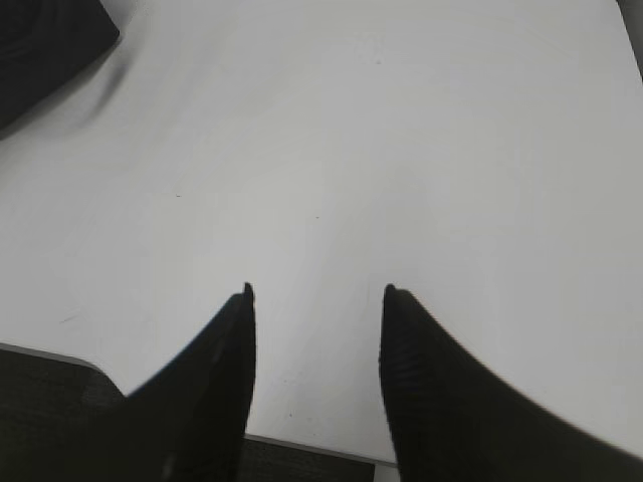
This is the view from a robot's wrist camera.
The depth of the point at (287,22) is 536 mm.
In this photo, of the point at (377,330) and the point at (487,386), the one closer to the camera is the point at (487,386).
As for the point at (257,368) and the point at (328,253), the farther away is the point at (328,253).
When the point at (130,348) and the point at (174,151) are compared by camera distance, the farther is the point at (174,151).
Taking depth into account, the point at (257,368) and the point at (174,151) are 205 mm apart.
